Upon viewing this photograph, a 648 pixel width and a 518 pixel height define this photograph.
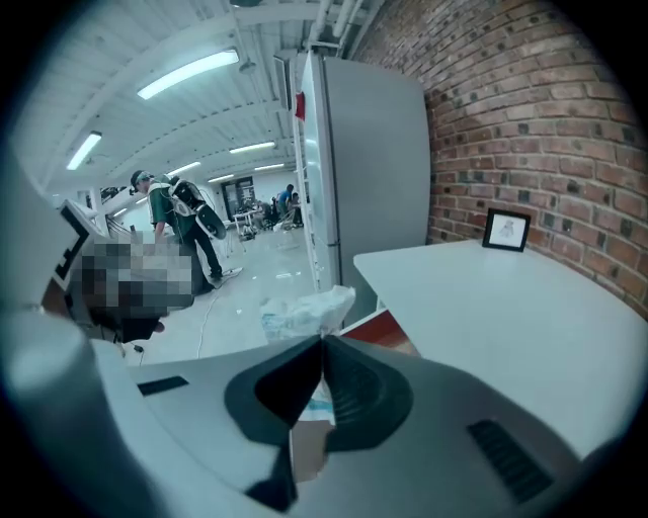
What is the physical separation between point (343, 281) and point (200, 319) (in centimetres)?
145.7

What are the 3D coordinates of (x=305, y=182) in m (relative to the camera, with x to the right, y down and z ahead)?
(-0.149, -0.568, 1.010)

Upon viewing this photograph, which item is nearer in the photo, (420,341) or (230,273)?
(420,341)

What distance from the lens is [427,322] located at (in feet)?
0.499

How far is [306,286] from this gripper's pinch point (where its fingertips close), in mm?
1533

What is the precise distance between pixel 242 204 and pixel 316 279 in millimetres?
3528

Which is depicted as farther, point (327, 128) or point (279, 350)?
point (327, 128)

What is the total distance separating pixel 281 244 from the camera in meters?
3.197

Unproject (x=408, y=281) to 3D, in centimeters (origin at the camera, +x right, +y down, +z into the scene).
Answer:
(13.4, 3.2, 23.0)

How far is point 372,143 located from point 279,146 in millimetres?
3967

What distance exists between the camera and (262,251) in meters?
2.905

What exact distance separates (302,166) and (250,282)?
4.858 feet

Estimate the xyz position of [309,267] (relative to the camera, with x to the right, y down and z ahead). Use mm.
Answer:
(-225, 70, 2028)

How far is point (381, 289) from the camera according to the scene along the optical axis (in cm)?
21.6

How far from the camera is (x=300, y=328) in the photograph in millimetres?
123

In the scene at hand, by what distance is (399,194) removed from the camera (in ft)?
1.990

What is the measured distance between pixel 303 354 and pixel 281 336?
57mm

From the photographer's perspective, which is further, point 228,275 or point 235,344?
point 228,275

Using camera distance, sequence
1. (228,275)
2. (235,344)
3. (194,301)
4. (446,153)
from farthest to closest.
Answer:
(228,275)
(194,301)
(235,344)
(446,153)

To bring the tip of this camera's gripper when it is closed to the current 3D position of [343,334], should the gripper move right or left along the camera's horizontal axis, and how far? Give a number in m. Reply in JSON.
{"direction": "right", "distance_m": 0.051}

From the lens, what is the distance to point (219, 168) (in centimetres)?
316.4

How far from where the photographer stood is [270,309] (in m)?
0.141

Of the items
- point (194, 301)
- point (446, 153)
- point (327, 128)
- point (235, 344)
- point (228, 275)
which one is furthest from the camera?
point (228, 275)

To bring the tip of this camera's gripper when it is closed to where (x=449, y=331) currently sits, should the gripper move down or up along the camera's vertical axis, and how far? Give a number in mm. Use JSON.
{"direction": "down", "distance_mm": 24}

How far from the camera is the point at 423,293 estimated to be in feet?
0.651

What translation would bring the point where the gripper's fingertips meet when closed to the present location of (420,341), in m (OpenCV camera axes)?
(0.103, 0.028, 0.025)

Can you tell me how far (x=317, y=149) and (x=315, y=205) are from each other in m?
0.283
